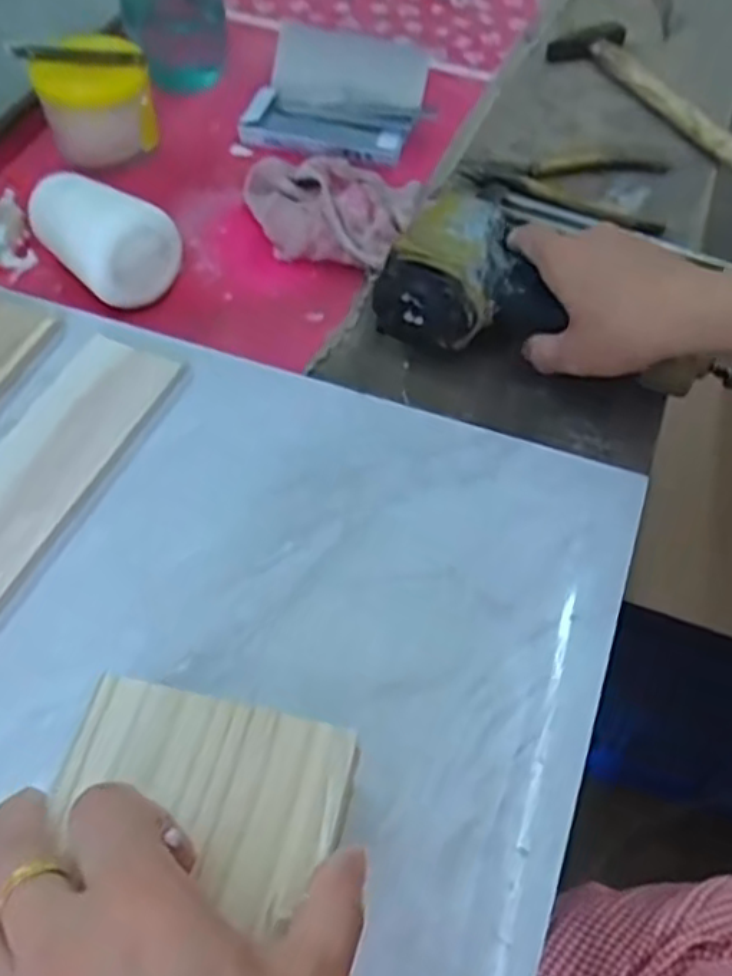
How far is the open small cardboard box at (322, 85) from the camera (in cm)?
67.9
